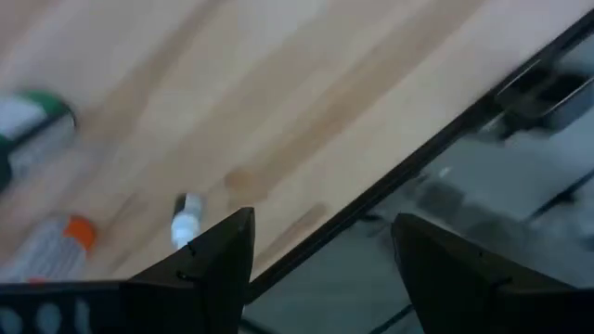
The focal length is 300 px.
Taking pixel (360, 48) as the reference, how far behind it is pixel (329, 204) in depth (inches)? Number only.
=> 2.2
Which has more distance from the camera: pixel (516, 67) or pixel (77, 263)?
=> pixel (516, 67)
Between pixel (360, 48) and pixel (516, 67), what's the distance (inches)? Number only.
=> 5.6
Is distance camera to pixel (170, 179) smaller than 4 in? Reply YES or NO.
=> NO
